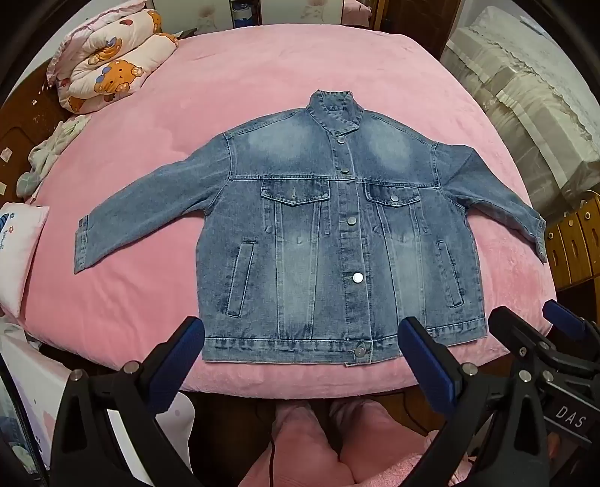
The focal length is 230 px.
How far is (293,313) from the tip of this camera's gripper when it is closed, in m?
0.252

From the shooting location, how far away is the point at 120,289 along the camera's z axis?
0.372 metres

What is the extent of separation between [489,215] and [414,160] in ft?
0.793

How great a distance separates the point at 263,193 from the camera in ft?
1.433

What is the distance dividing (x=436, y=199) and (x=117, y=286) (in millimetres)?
717

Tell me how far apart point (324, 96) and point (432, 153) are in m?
0.327

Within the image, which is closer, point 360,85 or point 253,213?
point 253,213

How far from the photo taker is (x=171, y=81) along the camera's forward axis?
2.133 ft

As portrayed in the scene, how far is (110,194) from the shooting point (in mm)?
450

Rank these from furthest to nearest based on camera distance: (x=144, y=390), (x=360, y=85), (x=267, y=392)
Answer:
1. (x=360, y=85)
2. (x=267, y=392)
3. (x=144, y=390)

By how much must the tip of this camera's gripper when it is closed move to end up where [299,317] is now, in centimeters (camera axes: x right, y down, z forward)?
(0.1, 6.9, 24.2)

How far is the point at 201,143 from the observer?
501 mm

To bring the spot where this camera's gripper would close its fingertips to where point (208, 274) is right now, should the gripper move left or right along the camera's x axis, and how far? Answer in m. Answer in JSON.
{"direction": "left", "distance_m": 0.158}

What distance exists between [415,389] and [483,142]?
3.348ft

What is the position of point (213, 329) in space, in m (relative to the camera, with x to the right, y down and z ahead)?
(-0.143, 0.126, 0.356)

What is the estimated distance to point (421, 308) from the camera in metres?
0.369

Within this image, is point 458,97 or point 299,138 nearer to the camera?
point 299,138

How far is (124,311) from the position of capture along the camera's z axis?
35.8 cm

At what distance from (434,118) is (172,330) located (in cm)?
89.0

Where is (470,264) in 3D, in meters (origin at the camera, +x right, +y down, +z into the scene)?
(0.362, 0.020, 0.392)

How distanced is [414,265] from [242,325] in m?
0.326

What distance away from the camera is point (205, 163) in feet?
1.523

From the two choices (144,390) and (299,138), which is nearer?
(144,390)

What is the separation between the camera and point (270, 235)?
41.4cm

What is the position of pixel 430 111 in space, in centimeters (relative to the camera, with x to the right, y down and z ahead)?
(43.3, -47.4, 56.2)

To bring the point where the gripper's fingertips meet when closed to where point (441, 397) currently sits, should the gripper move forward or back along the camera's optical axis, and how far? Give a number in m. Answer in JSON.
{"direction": "back", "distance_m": 0.066}

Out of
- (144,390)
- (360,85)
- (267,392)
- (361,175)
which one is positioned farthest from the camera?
(360,85)
